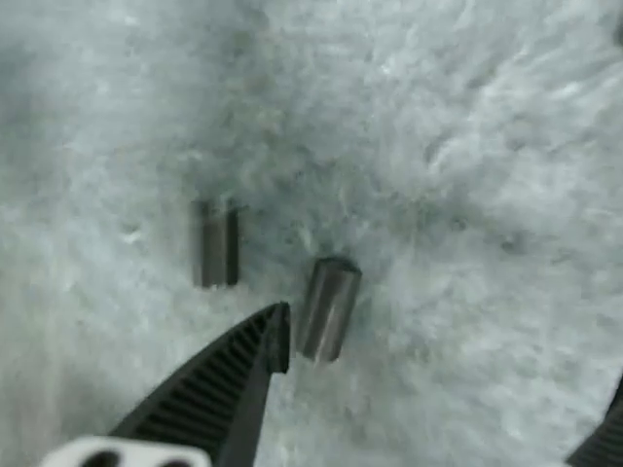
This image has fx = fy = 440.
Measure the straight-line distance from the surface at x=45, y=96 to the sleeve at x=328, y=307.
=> 17.0 centimeters
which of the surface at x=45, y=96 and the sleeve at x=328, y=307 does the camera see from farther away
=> the surface at x=45, y=96
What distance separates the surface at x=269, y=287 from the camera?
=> 18.0 centimeters
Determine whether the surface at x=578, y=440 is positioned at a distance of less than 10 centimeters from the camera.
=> no
